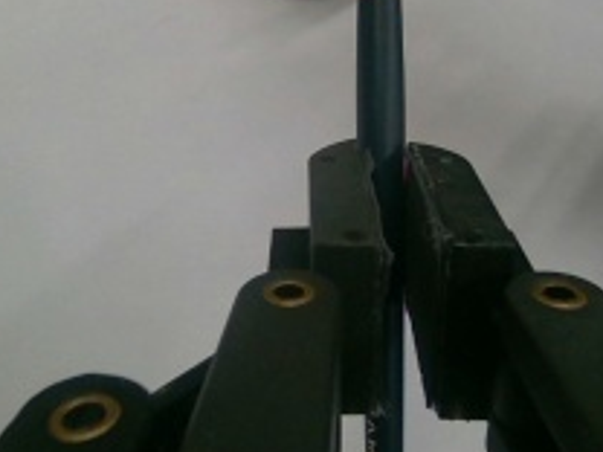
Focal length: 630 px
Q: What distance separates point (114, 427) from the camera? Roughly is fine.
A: 2 inches.
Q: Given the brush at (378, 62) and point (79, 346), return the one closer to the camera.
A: The brush at (378, 62).
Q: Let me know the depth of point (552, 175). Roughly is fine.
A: 11 inches.
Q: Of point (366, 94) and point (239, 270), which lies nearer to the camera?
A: Point (366, 94).
